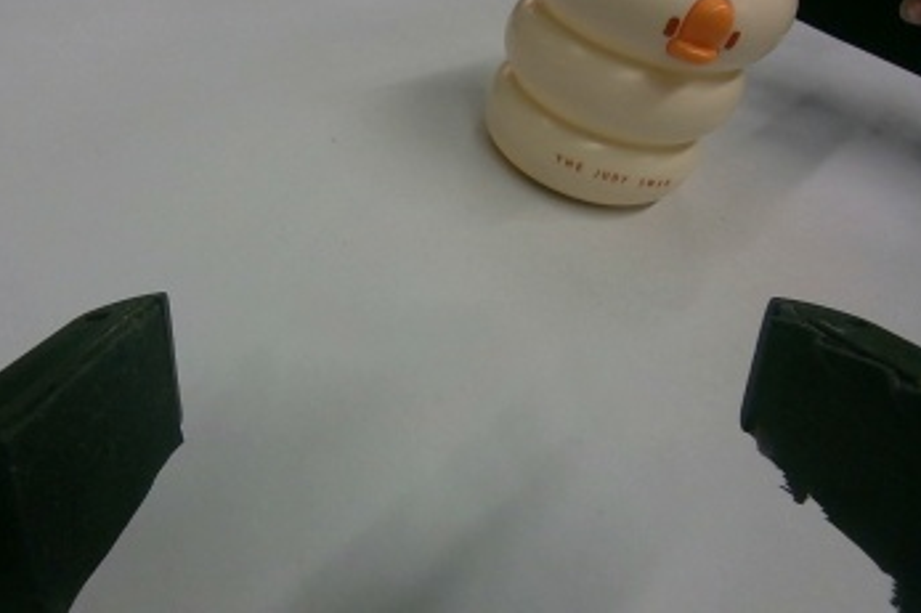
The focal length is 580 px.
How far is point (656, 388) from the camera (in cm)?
19.8
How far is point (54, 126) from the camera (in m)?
0.227
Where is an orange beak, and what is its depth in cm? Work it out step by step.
Position in the image: (702, 27)
Endpoints: (684, 16), (725, 42)
Apparent size = √((725 − 684)² + (42 − 16)²) = 49 px
Actual size ≈ 1.7 cm
Depth = focal length × actual size ÷ apparent size = 580 × 1.7 ÷ 49 = 20.1 cm
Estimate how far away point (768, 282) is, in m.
0.249
